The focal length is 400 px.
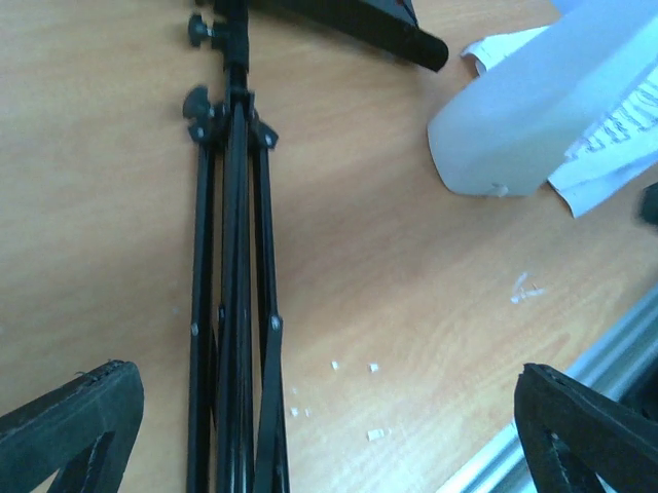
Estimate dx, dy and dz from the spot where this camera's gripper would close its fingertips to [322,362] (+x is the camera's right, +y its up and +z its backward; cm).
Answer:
(-0.3, -5.2, -19.6)

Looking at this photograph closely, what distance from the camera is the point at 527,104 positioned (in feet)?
1.010

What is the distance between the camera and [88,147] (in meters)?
0.299

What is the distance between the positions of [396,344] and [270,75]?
267mm

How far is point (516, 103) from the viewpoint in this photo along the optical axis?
0.316 meters

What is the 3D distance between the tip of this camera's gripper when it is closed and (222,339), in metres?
0.154

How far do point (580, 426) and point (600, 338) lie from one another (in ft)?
1.248

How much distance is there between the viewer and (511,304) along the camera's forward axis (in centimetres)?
36.0

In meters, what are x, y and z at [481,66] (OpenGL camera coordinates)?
(0.178, 0.203, -0.456)

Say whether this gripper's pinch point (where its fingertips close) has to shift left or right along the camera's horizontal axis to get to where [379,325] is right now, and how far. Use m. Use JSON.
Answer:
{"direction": "right", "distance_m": 0.042}

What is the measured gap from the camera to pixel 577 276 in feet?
1.302

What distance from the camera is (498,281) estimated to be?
36.5 centimetres

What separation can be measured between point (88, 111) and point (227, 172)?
0.134 meters

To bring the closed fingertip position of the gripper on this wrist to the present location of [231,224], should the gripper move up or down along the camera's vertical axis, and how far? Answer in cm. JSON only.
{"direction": "up", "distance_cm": 4.6}

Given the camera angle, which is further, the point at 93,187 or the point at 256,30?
the point at 256,30

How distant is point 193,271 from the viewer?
0.910ft

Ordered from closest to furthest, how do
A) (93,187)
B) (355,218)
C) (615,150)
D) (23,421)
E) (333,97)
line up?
1. (23,421)
2. (93,187)
3. (355,218)
4. (333,97)
5. (615,150)

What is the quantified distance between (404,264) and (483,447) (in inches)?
6.00

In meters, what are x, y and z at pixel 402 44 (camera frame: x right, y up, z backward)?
(0.074, 0.191, -0.385)

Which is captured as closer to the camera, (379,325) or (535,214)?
(379,325)

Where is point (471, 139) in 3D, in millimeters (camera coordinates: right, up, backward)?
(128, 92, -352)

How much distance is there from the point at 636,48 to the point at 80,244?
0.388m

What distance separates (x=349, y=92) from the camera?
39.7cm

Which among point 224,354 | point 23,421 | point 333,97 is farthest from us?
point 333,97

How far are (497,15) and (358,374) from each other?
503 millimetres

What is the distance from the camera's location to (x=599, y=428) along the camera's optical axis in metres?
0.065

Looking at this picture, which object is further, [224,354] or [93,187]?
[93,187]
